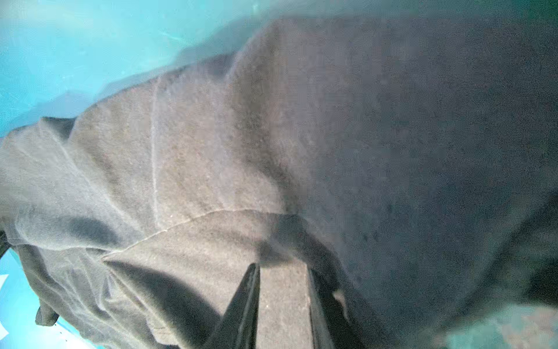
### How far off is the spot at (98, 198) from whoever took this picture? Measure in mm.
Looking through the camera, the spot at (98, 198) is about 137 mm away.

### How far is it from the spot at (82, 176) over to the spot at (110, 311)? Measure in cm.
From the spot at (82, 176) to the spot at (110, 311) it is 13.4 cm.

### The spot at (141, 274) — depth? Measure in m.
The estimated depth of the spot at (141, 274) from the camera is 0.147 m.

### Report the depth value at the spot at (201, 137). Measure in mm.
In camera coordinates, the spot at (201, 137) has a depth of 88 mm.

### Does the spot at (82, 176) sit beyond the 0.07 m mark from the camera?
Yes

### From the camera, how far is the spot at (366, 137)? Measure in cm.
Seen from the camera, the spot at (366, 137) lies at a depth of 6.6 cm.

